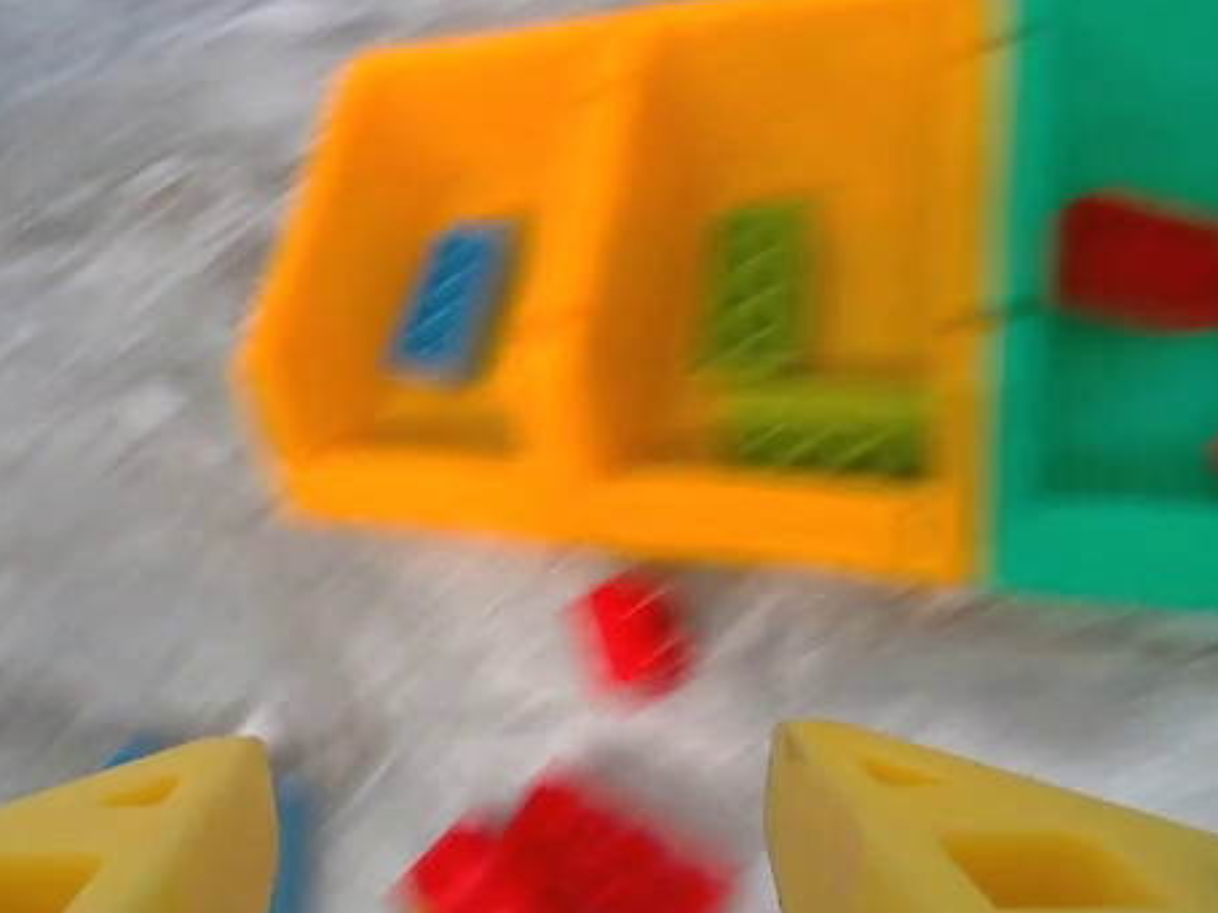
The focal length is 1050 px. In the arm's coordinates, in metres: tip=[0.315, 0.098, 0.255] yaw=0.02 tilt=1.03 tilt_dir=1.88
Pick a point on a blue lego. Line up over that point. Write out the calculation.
Blue lego: at (440, 333)
Spot straight below the gripper: (904, 907)
Error right in the image ≈ -0.130 m
Error up in the image ≈ 0.205 m
Image right, in the arm's axes = (cos(yaw), sin(yaw)) = (cos(0.02), sin(0.02)) = (1.000, 0.020)
Image up, in the arm's axes = (-sin(yaw), cos(yaw)) = (-0.020, 1.000)
Move = error right × image right + error up × image up = -0.130 × (1.000, 0.020) + 0.205 × (-0.020, 1.000) = (-0.134, 0.202) m
Target = tip + move = (0.315, 0.098) + (-0.134, 0.202) = (0.181, 0.300) m
Length of the move = √((-0.134)² + 0.202²) = 0.242 m
Already lined up (within 0.02 m)? 0.242 ≥ 0.02, so no
